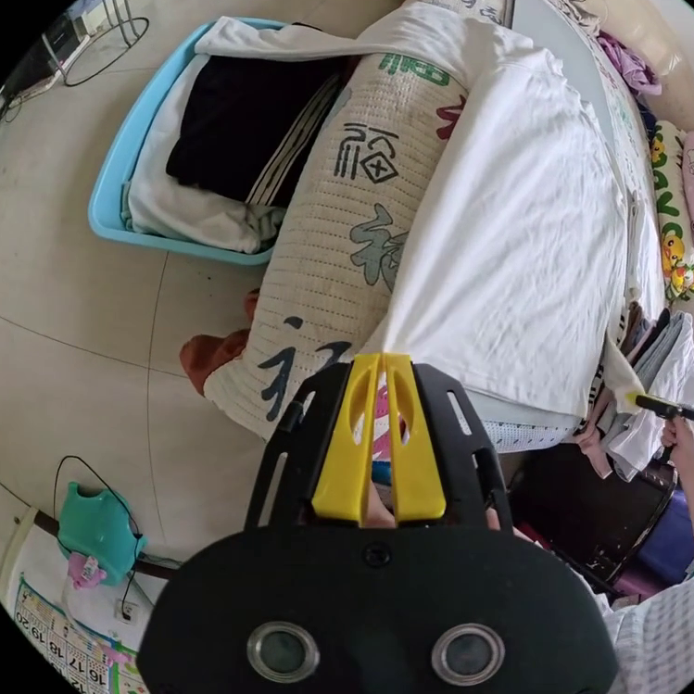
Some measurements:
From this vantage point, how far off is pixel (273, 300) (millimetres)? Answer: 255 millimetres
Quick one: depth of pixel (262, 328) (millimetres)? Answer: 263 millimetres
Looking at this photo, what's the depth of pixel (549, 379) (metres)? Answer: 0.331 metres
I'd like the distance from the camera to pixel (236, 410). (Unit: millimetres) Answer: 284 millimetres
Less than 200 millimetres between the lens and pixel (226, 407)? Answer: no
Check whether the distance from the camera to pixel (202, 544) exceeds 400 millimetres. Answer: yes
